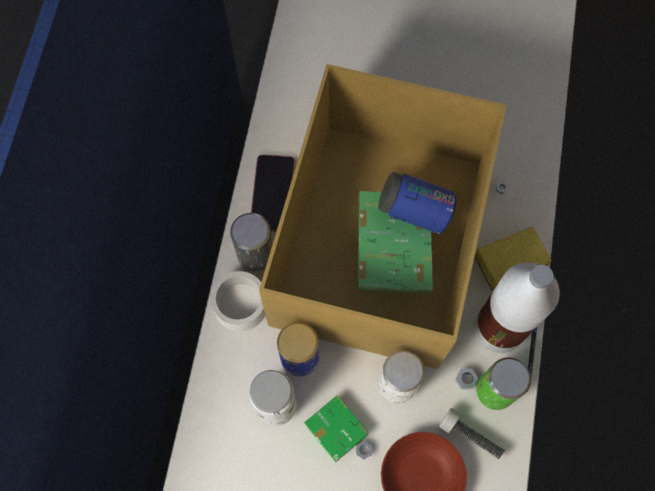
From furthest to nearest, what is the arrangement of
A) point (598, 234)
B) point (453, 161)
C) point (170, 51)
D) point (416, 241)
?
point (598, 234), point (170, 51), point (453, 161), point (416, 241)

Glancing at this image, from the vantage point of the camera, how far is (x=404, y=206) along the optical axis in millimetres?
1386

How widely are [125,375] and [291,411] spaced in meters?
0.533

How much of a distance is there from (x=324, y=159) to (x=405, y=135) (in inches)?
6.13

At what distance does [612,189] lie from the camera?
2.403m

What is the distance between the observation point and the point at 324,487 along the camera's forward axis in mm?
1386

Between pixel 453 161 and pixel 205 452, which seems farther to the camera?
pixel 453 161

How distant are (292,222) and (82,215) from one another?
0.336 metres

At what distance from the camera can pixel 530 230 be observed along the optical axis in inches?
58.76

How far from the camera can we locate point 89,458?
160.4cm

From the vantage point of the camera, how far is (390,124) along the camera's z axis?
4.990 ft

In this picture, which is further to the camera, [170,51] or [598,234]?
[598,234]

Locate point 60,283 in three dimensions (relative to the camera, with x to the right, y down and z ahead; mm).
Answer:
(-407, 58, 1299)

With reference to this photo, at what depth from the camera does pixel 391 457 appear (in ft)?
4.540

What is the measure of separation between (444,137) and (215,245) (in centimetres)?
100.0

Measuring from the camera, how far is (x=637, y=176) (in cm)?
241.6

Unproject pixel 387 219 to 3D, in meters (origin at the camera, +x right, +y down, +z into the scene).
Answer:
(0.102, -0.044, 1.438)

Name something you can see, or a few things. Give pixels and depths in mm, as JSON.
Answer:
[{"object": "can", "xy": [298, 349], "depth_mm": 1338}]
